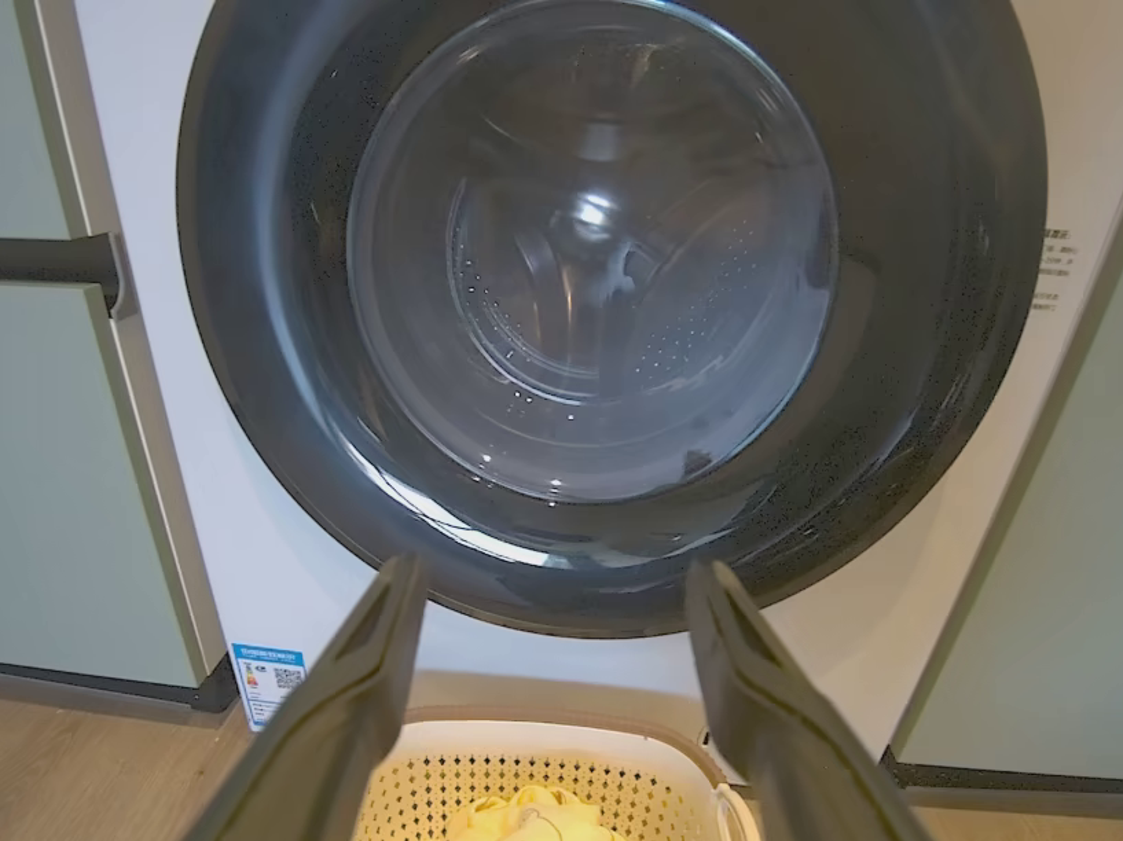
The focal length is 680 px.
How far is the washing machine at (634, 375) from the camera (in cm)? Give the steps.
Real size ~ 59.5 cm
Edge pixels: (156, 375), (1054, 375)
Size in pixels = 1054 - 156 = 898 px
Depth = focal length * real size / size in pixels = 680 * 59.5 / 898 = 45.1 cm
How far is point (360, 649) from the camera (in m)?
0.083
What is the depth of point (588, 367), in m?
0.455
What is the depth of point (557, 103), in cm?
37.3
